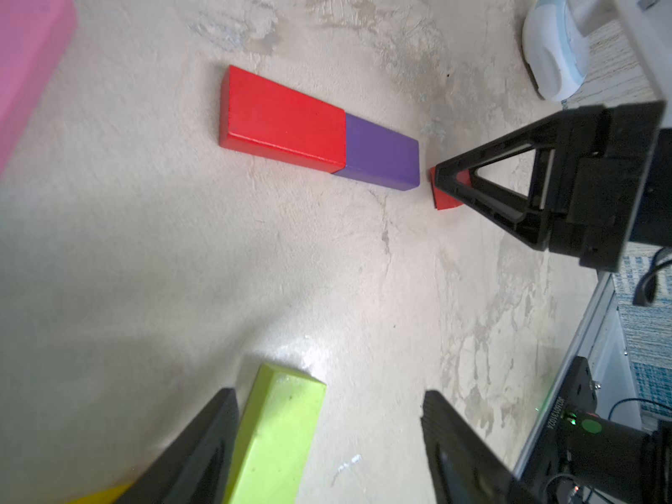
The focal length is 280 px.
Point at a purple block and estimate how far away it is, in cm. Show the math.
Location: (381, 153)
Endpoints: (374, 183), (387, 128)
Size in pixels = √((387 - 374)² + (183 - 128)²) = 57 px
Physical size ≈ 3.2 cm
Depth = focal length × physical size / size in pixels = 280 × 3.2 / 57 = 15.7 cm
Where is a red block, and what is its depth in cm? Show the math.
Location: (280, 124)
Endpoints: (220, 104), (345, 136)
Size in pixels = √((345 - 220)² + (136 - 104)²) = 129 px
Physical size ≈ 6.0 cm
Depth = focal length × physical size / size in pixels = 280 × 6.0 / 129 = 13.0 cm
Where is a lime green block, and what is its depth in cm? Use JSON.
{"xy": [285, 400], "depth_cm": 11.9}
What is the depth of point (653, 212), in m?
0.126
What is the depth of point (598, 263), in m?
0.135
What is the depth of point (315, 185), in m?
0.150
